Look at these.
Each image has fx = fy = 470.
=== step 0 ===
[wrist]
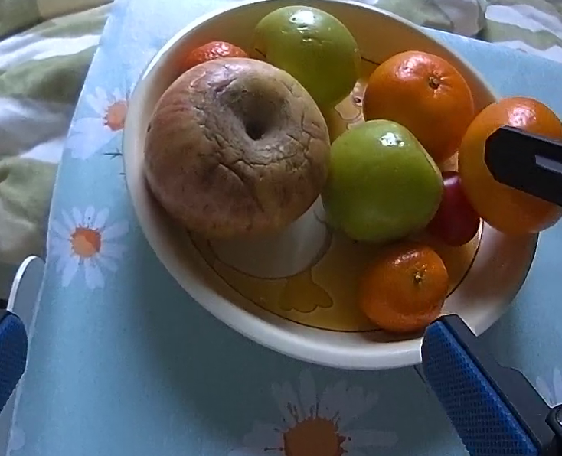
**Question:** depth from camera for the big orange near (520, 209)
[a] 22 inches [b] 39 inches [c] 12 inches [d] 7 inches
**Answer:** d

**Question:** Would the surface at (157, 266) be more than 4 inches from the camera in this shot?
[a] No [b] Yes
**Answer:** b

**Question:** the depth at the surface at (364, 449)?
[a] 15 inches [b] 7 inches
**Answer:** b

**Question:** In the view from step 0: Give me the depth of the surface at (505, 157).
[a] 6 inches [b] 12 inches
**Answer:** a

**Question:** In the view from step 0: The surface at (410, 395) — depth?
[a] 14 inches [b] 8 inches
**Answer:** b

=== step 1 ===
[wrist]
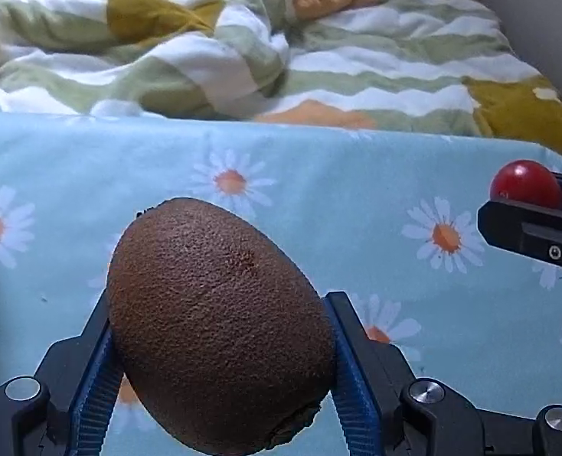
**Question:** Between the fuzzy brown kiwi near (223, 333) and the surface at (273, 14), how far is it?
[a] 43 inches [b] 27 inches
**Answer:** b

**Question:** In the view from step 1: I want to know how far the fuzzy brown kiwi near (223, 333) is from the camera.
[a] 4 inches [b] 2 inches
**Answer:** a

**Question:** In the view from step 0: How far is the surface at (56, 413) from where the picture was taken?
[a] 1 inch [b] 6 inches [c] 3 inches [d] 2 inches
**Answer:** b

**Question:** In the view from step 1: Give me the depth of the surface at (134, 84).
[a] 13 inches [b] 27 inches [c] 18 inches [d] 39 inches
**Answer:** c

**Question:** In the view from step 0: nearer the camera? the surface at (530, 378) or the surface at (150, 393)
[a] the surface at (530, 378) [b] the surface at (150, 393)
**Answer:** b

